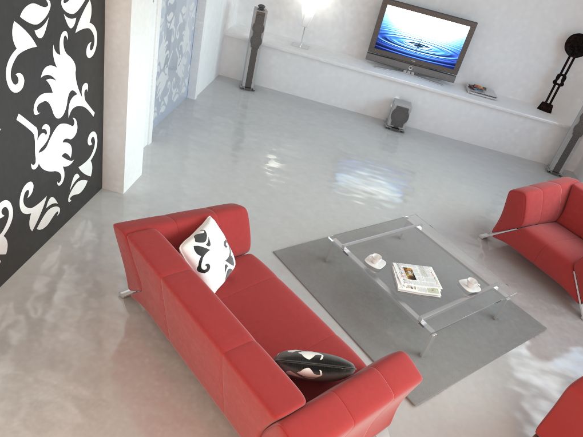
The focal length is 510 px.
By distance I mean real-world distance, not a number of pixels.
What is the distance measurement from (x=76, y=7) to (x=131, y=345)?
224 cm

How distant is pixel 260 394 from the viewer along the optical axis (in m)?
2.24

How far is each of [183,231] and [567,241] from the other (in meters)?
3.71

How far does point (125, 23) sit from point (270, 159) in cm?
236

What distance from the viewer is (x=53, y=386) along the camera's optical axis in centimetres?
286

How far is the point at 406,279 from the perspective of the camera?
12.7ft

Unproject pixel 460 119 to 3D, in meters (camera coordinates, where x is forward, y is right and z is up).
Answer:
(7.43, 2.48, 1.45)

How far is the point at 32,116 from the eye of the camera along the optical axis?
10.5ft

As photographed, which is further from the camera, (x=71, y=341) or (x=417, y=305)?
(x=417, y=305)

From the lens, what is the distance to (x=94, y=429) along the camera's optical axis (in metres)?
2.71

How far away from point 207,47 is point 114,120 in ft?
9.51

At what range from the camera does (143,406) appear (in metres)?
2.88

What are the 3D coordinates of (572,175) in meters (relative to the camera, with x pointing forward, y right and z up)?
(7.41, 4.10, 0.62)

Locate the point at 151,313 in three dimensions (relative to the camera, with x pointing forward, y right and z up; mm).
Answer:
(3178, -878, -593)

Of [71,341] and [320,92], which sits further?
[320,92]

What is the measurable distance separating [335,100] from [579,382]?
217 inches

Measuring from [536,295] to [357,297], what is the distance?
182 cm

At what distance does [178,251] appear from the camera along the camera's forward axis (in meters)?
3.22

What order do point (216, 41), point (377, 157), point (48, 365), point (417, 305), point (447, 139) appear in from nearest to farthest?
point (48, 365) → point (417, 305) → point (377, 157) → point (216, 41) → point (447, 139)

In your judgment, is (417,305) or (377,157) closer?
(417,305)

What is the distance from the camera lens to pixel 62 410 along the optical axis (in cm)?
276

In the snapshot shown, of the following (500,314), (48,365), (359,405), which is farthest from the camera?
(500,314)

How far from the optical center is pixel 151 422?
9.23 feet
